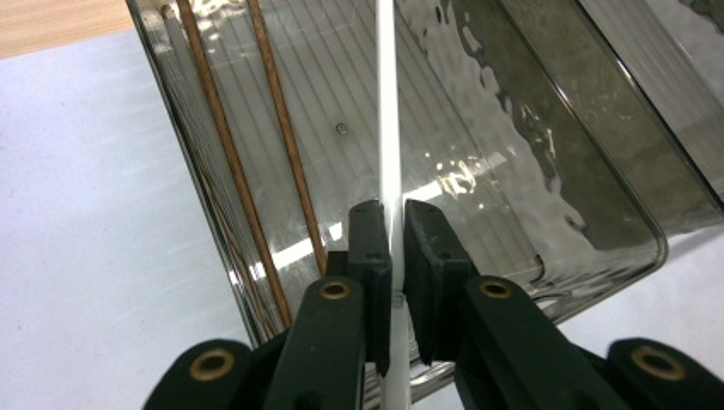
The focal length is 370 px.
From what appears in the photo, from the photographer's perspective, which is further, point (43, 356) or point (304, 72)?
point (304, 72)

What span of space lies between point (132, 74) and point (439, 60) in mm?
187

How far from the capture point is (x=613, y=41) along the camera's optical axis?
267mm

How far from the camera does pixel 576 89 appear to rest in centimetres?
19.1

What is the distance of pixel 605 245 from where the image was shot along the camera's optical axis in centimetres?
16.6

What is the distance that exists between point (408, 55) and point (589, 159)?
0.135 meters

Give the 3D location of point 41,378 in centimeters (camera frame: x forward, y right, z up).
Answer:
(17.0, -14.7, -7.9)

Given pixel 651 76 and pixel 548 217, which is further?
pixel 651 76

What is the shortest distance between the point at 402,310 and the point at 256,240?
0.121 meters

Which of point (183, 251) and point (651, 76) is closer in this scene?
point (183, 251)

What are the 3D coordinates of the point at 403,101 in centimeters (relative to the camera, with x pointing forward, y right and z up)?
(23.3, 2.6, 6.6)

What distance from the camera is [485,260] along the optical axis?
0.210 meters

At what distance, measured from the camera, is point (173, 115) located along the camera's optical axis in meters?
0.137

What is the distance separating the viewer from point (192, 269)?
19.1cm

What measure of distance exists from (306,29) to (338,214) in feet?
0.416

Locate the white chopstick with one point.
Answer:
(388, 103)

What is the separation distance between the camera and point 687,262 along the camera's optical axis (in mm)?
225

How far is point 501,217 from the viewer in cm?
21.8
